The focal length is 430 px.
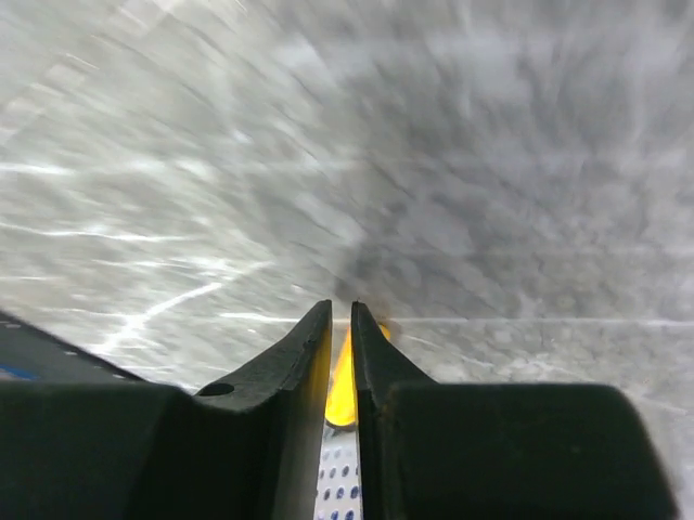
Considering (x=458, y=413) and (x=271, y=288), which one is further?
(x=271, y=288)

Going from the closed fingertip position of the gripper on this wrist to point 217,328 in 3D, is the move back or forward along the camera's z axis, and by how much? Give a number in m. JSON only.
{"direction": "forward", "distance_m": 0.041}

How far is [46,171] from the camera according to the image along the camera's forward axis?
12.4cm

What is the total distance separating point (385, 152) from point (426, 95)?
1.8 cm

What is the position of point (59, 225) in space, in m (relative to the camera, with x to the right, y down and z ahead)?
(-0.101, -0.011, 0.144)

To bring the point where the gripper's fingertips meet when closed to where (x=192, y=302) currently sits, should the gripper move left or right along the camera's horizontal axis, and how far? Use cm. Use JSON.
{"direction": "left", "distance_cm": 6.2}

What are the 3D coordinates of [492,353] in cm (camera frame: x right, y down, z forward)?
(5.8, 4.1, 18.0)

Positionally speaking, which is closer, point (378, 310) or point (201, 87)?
point (201, 87)

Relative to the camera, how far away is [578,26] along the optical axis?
7.8 cm

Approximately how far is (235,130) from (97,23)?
35 millimetres

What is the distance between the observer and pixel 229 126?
10.5 cm

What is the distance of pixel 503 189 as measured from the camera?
11.1 centimetres

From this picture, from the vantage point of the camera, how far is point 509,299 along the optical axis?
148mm

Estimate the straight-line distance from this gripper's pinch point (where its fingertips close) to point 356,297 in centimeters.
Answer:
1.1

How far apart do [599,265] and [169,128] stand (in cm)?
12.9

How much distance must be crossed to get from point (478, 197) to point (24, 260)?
17.1cm

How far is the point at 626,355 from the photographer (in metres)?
0.17

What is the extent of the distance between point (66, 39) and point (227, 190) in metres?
0.05

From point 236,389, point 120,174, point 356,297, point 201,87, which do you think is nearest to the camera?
point 236,389

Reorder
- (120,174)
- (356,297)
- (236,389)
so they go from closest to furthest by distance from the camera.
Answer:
(236,389), (120,174), (356,297)

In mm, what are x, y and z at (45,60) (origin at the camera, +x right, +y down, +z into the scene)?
(-71, -45, 96)

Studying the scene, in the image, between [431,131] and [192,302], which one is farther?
[192,302]

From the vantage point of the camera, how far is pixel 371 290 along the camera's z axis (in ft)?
0.50

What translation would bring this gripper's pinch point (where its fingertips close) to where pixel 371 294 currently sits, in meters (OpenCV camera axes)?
(0.011, -0.005, 0.006)

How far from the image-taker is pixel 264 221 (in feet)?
0.43

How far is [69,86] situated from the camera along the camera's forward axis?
0.10 m

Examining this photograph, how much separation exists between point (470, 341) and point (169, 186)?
12.6 centimetres
